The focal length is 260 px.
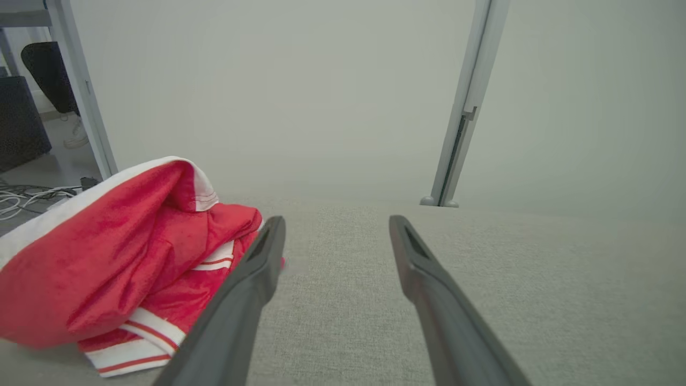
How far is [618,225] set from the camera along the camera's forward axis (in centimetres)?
45.8

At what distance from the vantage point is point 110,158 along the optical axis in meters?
0.776

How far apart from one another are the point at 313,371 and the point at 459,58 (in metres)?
0.702

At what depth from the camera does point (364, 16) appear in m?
0.588

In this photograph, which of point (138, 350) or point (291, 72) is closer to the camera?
point (138, 350)

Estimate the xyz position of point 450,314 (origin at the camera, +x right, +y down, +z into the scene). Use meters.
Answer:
(0.027, 0.027, 0.065)

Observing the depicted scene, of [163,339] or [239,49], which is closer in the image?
[163,339]

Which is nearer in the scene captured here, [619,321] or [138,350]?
[138,350]

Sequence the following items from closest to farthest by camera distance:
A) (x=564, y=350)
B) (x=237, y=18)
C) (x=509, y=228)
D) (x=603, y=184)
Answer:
(x=564, y=350), (x=509, y=228), (x=237, y=18), (x=603, y=184)

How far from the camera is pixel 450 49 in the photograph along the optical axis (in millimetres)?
609

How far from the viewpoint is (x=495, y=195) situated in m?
0.759

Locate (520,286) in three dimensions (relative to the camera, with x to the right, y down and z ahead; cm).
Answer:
(19.4, 8.9, 28.4)

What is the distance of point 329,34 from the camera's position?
0.608 metres

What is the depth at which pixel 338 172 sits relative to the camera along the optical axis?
0.766m

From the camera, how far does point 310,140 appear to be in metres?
0.726

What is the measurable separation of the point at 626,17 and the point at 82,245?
1.000m

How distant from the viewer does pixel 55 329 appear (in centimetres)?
15.6

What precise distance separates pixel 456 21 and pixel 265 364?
0.735 metres

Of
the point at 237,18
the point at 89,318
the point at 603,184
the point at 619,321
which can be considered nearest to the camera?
the point at 89,318

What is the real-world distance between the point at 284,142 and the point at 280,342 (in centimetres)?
60.4

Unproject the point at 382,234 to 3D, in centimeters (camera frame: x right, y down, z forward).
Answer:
(5.2, 4.0, 36.0)

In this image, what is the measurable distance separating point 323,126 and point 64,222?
589 millimetres

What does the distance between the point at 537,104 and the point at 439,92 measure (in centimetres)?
24.6
